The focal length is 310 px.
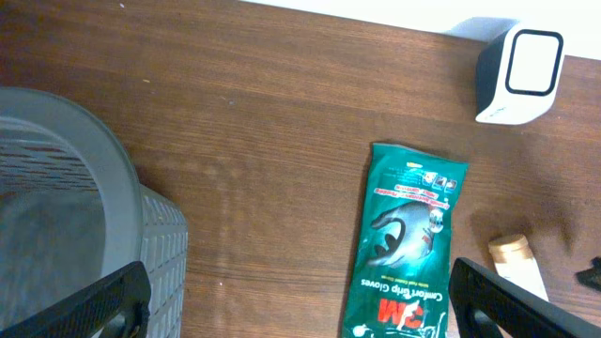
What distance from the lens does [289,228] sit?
432mm

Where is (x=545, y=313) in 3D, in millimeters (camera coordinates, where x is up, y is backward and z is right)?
(-31, -64, 52)

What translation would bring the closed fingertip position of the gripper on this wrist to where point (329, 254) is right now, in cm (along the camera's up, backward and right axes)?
(-8.7, -33.5, 4.0)

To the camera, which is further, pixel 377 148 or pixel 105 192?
pixel 377 148

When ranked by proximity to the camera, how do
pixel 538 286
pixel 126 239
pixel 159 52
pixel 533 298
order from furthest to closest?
1. pixel 159 52
2. pixel 538 286
3. pixel 126 239
4. pixel 533 298

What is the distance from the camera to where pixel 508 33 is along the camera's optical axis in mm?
409

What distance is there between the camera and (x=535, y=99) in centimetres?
42.4

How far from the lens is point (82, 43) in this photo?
17.70 inches

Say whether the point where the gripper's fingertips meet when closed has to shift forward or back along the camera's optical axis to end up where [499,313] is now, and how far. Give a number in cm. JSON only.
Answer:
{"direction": "back", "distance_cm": 2.2}

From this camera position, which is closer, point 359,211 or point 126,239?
point 126,239

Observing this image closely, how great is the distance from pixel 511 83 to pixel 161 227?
1.548ft

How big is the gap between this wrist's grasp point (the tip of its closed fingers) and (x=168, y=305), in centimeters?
25.8

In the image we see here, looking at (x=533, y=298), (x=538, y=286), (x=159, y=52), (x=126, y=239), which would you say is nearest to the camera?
(x=533, y=298)

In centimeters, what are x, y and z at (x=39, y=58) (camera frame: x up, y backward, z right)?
(16.2, -44.1, -38.2)

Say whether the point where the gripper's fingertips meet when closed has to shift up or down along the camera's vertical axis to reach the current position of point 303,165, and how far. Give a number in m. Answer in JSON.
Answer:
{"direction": "up", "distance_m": 0.040}

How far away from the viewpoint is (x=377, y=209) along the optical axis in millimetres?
433

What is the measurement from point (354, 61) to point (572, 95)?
1.218 feet

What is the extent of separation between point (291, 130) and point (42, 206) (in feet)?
1.138

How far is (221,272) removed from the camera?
41.5cm

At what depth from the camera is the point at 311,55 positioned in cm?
47.6

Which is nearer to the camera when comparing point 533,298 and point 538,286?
point 533,298

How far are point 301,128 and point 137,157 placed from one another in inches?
9.39

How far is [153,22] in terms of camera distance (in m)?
0.464

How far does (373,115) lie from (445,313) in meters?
0.294

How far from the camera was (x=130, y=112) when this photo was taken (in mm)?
439

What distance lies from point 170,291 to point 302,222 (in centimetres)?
19.3

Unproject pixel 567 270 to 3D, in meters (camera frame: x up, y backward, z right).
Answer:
(-0.153, -0.455, 0.401)
